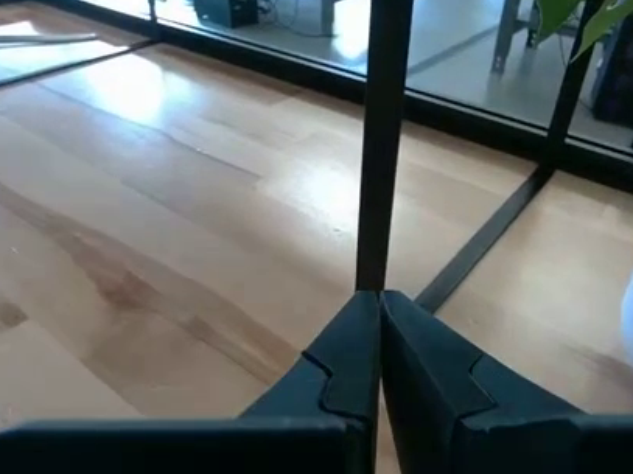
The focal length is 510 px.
the spot at (x=602, y=14) depth value ... 157 millimetres.
the spot at (x=41, y=415) depth value ... 181 millimetres.
distance from camera to the spot at (x=25, y=254) ... 252 millimetres.
the spot at (x=621, y=336) depth estimate ... 199 millimetres.
closer: the spot at (x=73, y=223) or the spot at (x=204, y=67) ... The spot at (x=73, y=223).
